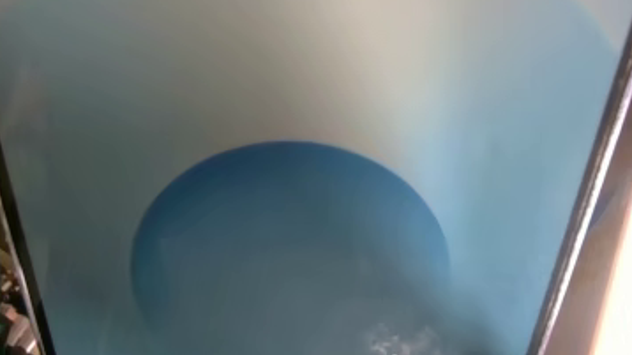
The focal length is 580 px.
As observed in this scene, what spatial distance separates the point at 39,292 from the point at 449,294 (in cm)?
5.6

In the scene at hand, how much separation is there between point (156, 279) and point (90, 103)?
0.03 metres

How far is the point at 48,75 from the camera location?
65mm

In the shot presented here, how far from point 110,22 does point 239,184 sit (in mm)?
24

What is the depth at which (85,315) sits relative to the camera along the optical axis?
0.256ft

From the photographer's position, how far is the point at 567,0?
6.4cm

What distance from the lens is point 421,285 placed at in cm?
7.8

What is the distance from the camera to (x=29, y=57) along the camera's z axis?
64 millimetres

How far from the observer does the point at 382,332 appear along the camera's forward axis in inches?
3.18

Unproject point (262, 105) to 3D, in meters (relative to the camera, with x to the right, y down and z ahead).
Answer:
(-0.006, -0.008, 0.067)

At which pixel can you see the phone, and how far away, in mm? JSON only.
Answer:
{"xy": [302, 255], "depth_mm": 75}

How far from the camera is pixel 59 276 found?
75 mm

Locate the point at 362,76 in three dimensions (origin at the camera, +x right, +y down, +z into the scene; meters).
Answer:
(0.005, -0.011, 0.066)

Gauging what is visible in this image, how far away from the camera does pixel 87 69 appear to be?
6.5 cm

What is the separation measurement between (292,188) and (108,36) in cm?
2.8
